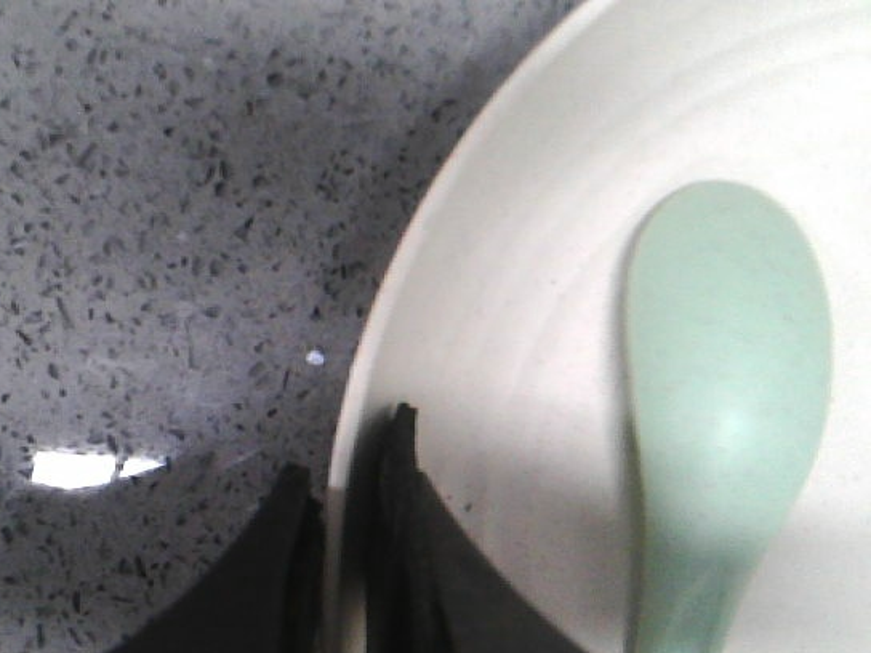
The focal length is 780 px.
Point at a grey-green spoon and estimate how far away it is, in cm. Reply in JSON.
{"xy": [727, 303], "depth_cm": 14.6}
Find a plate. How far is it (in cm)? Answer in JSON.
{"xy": [649, 96], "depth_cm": 14.0}
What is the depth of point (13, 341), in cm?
13.8
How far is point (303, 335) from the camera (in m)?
0.141
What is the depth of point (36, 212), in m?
0.138
